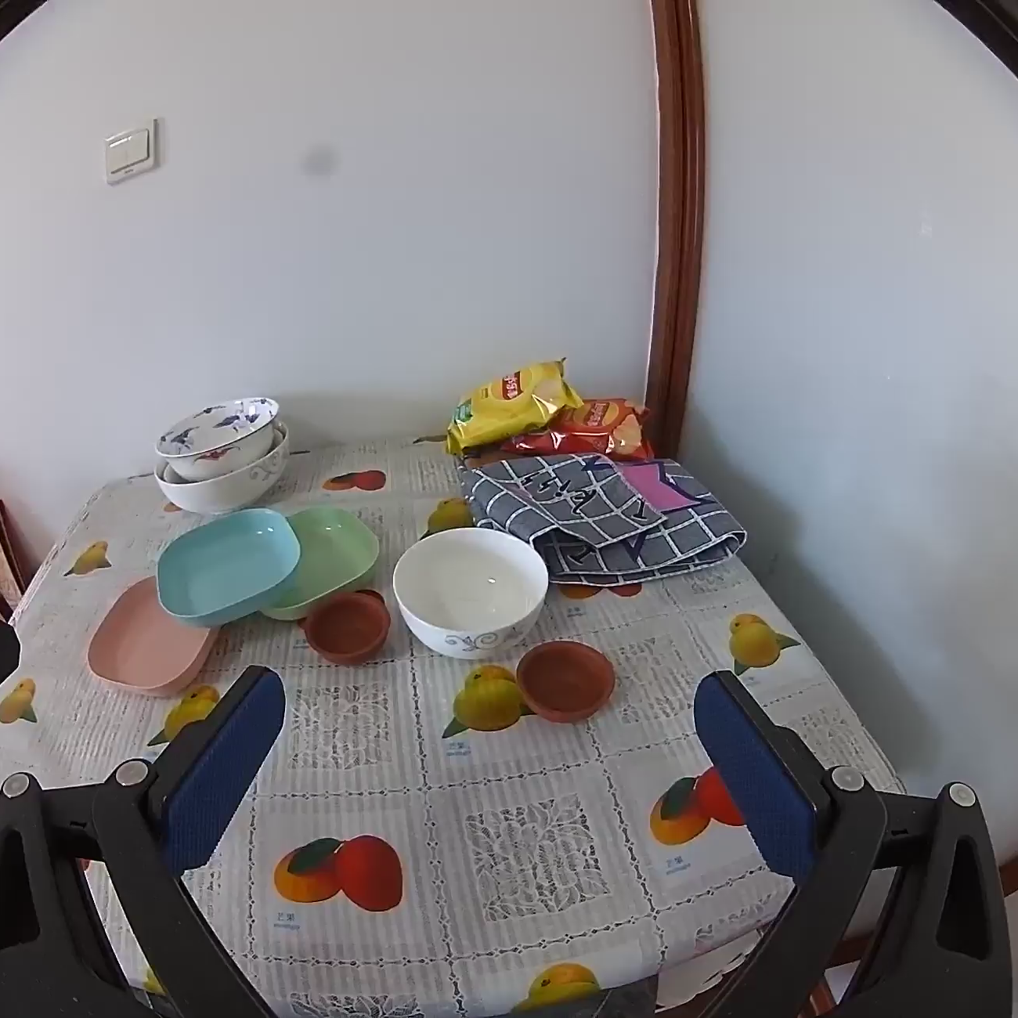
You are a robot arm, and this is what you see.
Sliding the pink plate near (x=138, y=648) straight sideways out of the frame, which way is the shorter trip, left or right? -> left
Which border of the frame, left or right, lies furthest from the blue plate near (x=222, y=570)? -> right
